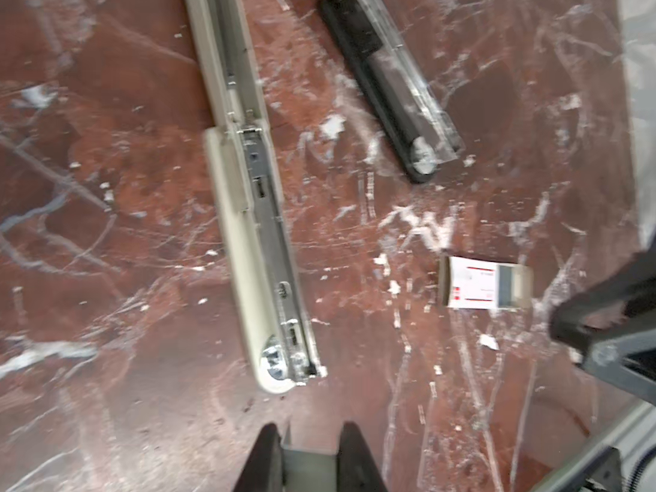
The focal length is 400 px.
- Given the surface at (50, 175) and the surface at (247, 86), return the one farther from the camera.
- the surface at (247, 86)
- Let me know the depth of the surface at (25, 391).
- 7.1 inches
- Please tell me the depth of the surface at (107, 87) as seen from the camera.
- 7.8 inches
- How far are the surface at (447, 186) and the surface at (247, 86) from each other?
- 8.3 inches
